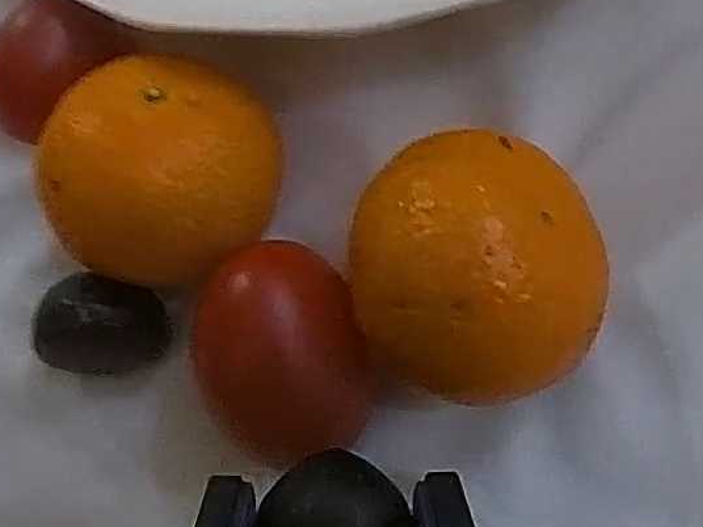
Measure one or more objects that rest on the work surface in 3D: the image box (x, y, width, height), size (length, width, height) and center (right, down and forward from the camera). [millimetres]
red tomato: [190, 240, 185, 227], [33, 27, 18], [-11, 15, 134] mm

